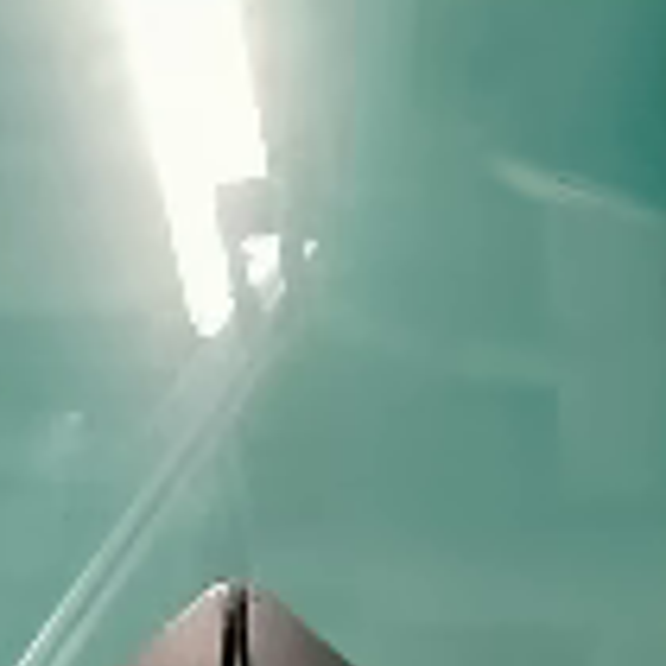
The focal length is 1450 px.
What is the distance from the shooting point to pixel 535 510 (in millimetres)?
264

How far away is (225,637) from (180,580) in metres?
0.139

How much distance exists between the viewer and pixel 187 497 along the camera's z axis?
276 mm

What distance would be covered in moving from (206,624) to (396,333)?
4.33 inches

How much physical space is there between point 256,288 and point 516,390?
4.8 centimetres

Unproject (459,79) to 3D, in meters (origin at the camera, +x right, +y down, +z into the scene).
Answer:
(0.020, -0.040, 0.233)

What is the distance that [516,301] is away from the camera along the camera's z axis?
248mm

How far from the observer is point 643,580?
266 mm

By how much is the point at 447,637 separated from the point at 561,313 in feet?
0.230

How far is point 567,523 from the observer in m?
0.264

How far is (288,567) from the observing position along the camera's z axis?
278mm

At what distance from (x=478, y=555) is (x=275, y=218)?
0.241 ft

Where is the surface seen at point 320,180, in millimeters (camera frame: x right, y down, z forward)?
(-2, -25, 244)

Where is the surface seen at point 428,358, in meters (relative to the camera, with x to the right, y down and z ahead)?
(0.016, 0.004, 0.255)

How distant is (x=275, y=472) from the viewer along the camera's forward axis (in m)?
0.270

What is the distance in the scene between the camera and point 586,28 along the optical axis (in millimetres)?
227

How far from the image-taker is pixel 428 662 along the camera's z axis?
281 millimetres

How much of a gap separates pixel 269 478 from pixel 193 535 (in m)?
0.021
